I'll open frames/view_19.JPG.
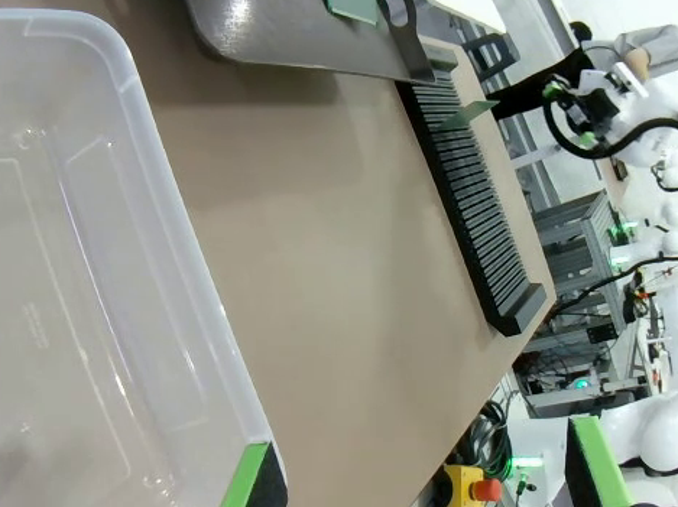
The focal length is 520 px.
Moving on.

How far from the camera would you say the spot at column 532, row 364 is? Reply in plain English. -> Maybe 279.8 cm.
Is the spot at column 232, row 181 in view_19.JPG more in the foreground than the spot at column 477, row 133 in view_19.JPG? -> yep
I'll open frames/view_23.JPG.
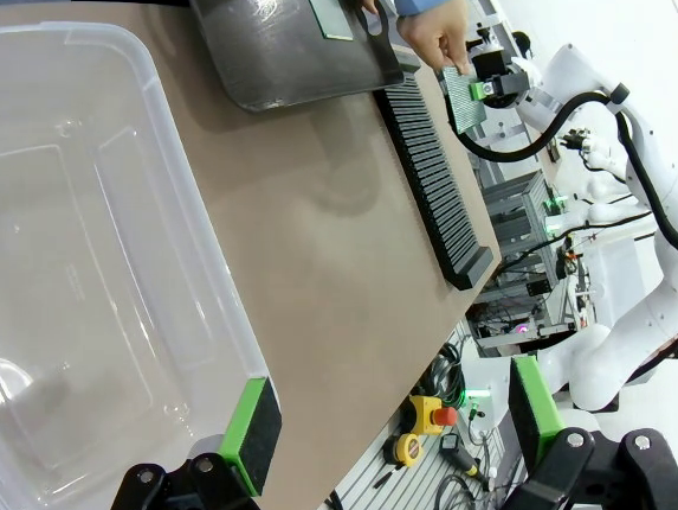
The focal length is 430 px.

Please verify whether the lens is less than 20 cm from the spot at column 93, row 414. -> nope
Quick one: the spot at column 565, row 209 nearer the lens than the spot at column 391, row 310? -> nope
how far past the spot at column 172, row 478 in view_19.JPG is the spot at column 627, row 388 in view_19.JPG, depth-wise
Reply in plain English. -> 208.2 cm, approximately.
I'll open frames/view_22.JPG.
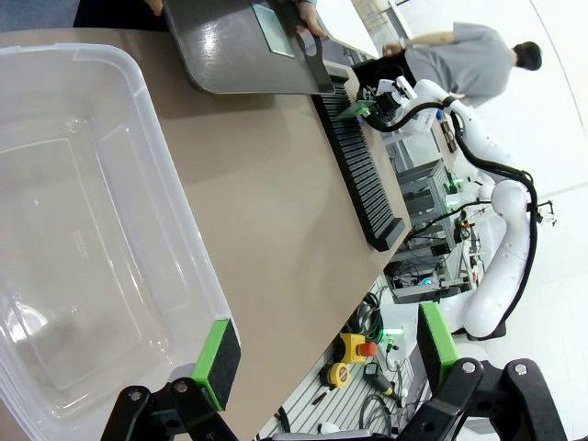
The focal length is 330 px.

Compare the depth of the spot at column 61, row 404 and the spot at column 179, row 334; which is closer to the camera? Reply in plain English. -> That's the spot at column 61, row 404.
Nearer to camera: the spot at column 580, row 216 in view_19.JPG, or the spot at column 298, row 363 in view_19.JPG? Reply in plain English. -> The spot at column 298, row 363 in view_19.JPG is closer to the camera.
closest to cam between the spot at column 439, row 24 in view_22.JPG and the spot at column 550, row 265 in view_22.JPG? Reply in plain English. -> The spot at column 439, row 24 in view_22.JPG, I think.
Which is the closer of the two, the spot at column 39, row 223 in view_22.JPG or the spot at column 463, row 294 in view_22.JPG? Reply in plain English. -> Looks like the spot at column 39, row 223 in view_22.JPG.
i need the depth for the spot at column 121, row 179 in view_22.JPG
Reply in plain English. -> Roughly 31.6 cm.
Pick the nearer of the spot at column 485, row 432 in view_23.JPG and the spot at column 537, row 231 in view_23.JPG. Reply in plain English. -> The spot at column 485, row 432 in view_23.JPG, I think.
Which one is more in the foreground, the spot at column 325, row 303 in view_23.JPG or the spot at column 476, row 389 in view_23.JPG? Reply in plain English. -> The spot at column 325, row 303 in view_23.JPG is the nearer one.
